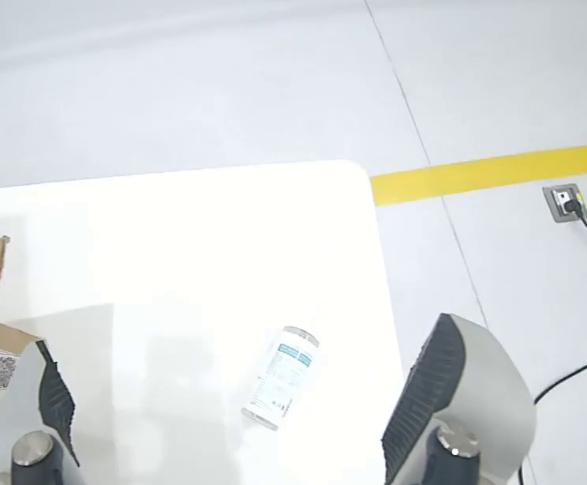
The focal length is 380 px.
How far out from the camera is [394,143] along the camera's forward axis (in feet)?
4.152

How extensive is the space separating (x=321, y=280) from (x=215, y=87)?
1073mm

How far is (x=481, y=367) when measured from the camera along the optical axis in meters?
0.082

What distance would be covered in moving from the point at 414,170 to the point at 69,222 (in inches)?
40.96

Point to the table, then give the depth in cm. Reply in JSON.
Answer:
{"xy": [154, 242], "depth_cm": 40.5}

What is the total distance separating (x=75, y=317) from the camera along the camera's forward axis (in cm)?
36.6

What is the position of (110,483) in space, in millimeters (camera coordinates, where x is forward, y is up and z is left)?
(312, -222, 169)

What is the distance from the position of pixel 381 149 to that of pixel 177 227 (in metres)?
0.960

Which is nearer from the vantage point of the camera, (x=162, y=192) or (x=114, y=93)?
(x=162, y=192)

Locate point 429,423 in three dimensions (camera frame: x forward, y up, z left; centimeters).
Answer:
(7.9, -3.8, -2.8)

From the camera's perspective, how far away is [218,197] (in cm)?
43.2

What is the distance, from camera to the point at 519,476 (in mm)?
895

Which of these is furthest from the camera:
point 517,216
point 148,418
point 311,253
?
point 517,216

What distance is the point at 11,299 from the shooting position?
365mm

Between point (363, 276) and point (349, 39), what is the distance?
125.2 centimetres

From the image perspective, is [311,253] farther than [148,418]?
Yes

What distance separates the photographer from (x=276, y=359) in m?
0.338

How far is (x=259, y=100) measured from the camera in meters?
1.283
